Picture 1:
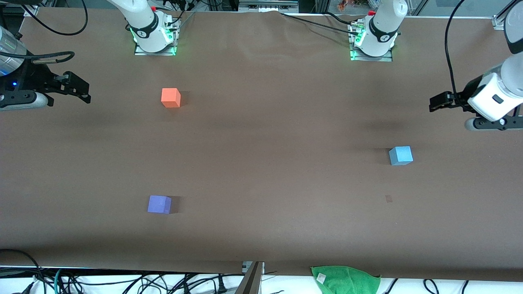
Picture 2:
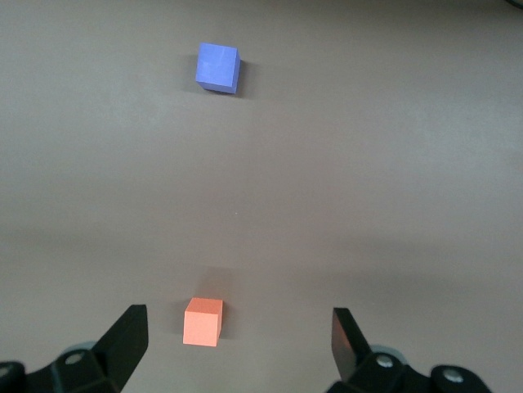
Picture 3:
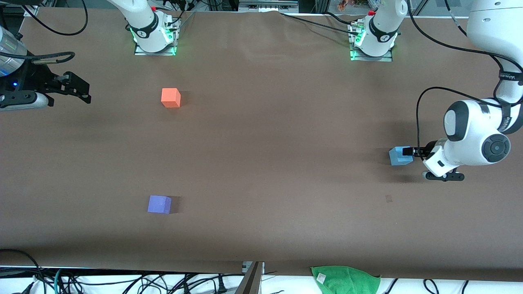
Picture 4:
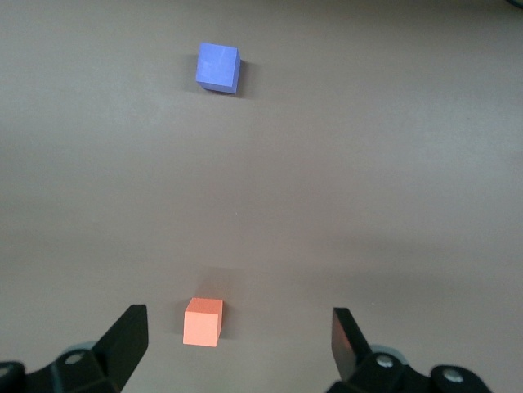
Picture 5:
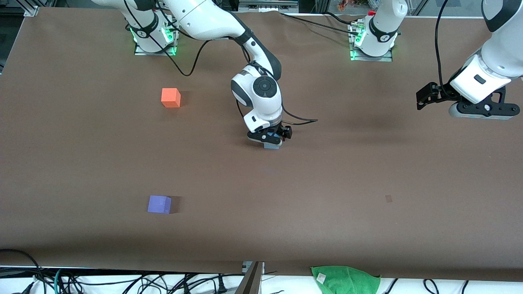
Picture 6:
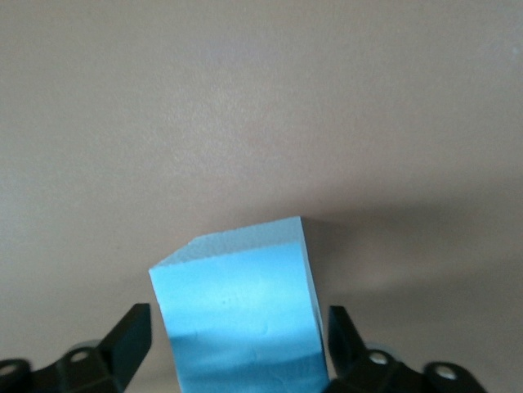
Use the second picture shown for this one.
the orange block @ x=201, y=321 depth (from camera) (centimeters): 56.7
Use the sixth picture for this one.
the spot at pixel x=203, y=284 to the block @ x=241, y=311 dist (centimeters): 1.8
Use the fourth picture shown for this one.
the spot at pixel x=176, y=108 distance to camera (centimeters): 57.1
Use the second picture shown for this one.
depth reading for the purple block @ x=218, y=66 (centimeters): 50.5
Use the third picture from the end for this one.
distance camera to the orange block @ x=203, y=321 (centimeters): 56.6
